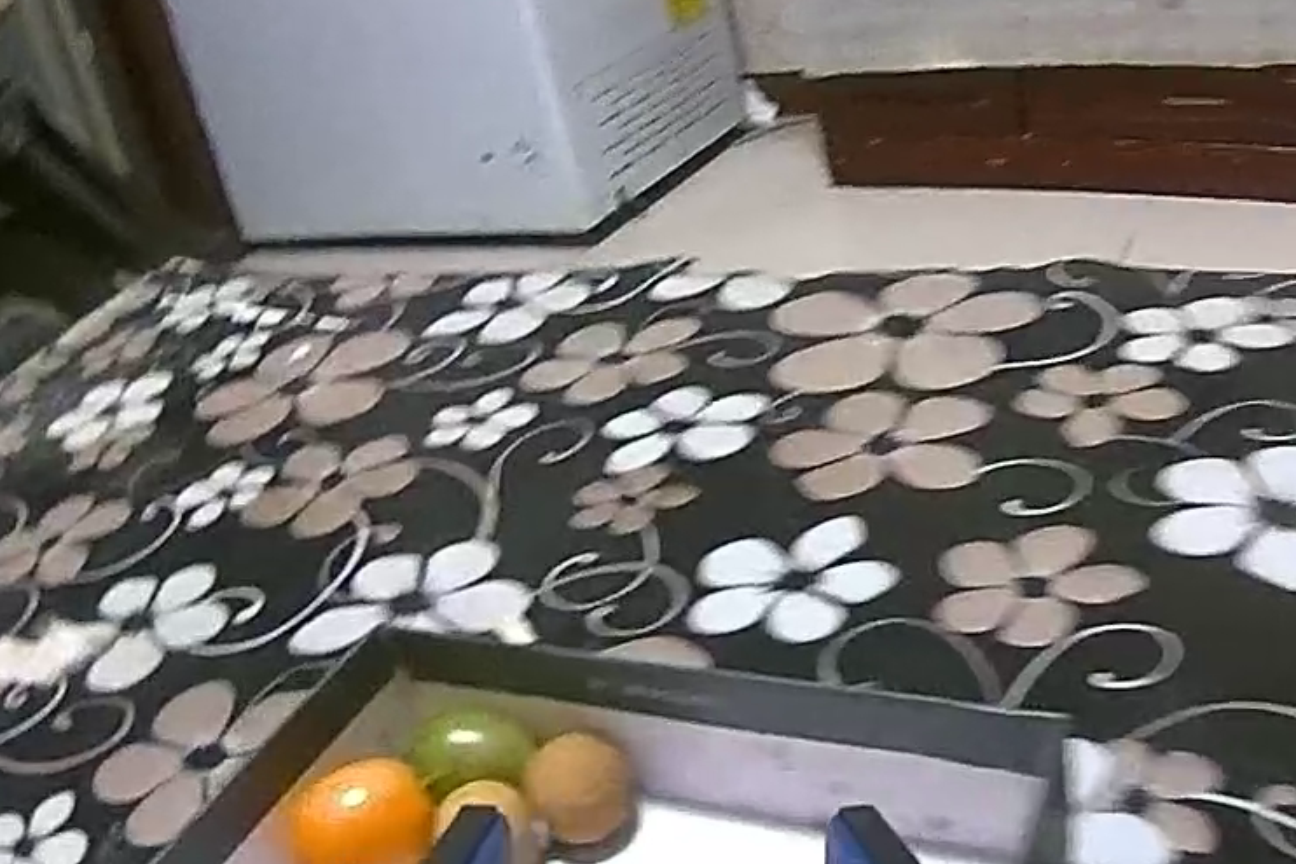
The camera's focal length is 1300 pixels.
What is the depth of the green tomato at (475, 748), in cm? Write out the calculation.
Physical size ≈ 3.0 cm
Edge pixels: (407, 758), (533, 740)
Apparent size = √((533 - 407)² + (758 - 740)²) = 127 px
Distance from the camera = focal length × physical size / apparent size = 1300 × 3.0 / 127 = 30.7 cm
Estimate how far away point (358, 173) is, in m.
2.070
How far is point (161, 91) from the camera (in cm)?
213.4
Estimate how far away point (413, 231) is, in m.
2.086
